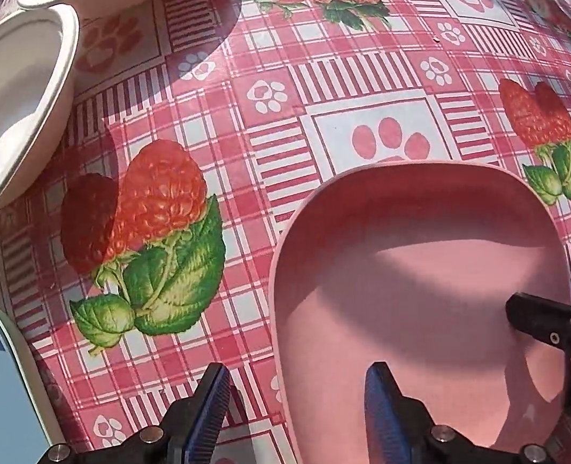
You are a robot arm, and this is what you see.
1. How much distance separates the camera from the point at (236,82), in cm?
14.5 cm
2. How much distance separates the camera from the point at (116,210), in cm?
13.4 cm
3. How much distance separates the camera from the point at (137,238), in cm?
13.2 cm
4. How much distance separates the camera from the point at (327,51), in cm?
15.1 cm
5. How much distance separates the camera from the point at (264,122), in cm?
14.2 cm
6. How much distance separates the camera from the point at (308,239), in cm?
11.9 cm
